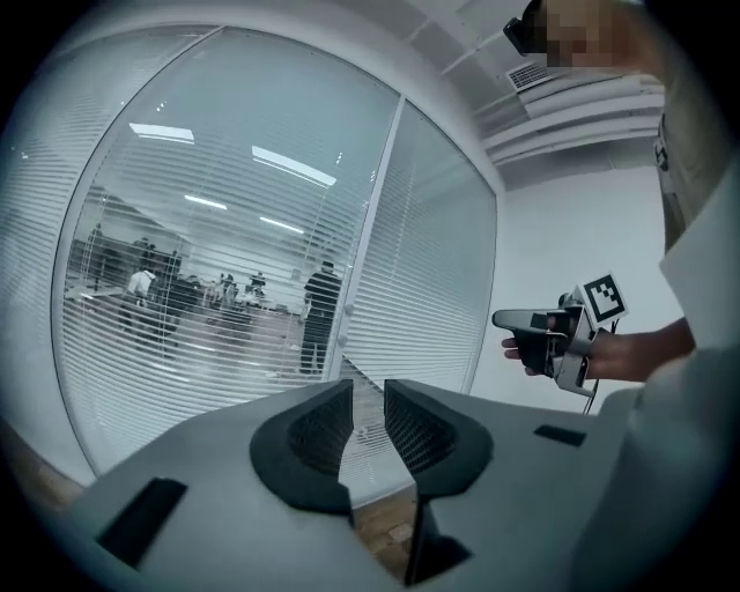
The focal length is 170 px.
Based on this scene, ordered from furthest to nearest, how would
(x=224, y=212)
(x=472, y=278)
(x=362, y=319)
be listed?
(x=472, y=278) > (x=362, y=319) > (x=224, y=212)

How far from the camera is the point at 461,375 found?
1.113m

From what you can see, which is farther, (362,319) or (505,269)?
(505,269)

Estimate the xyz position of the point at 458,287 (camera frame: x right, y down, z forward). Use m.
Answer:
(0.535, -0.052, 1.006)

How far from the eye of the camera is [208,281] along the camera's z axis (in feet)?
1.316

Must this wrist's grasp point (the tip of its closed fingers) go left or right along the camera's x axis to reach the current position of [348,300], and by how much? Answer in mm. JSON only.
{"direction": "left", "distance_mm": 92}

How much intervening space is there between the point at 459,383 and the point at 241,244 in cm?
146.2

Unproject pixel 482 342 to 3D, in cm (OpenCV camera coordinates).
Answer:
(90.5, 38.4, 125.4)

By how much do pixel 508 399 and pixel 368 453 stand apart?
109.6cm

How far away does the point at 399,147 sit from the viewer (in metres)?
0.731

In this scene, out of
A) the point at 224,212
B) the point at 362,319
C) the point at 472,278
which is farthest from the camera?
the point at 472,278

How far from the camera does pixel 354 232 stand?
639mm

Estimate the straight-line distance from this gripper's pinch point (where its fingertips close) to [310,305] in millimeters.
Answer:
517

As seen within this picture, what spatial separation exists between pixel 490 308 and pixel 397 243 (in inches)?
43.16

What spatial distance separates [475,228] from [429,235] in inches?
21.74

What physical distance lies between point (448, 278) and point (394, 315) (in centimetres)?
42.6

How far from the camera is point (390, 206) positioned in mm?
719

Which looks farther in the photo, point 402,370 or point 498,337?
point 498,337

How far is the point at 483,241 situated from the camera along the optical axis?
117.7 centimetres

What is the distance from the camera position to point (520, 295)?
1182mm

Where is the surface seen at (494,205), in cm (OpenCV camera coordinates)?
(113.5, -83.9, 131.0)

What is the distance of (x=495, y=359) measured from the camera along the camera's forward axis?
3.820 feet

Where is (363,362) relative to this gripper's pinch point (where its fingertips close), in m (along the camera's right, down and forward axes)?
(-0.040, 0.221, 0.577)

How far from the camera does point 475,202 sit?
111.7 centimetres

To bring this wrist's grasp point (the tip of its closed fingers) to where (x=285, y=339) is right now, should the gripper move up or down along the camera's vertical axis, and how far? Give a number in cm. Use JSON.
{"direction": "down", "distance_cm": 9.3}

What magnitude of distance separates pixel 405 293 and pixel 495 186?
5.250 ft

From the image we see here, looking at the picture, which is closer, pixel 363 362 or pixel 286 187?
pixel 286 187
